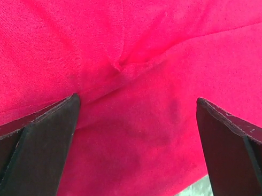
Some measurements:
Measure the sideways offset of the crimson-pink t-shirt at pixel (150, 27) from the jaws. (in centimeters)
1.0 cm right
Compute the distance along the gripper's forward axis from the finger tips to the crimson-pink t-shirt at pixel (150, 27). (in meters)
0.072 m
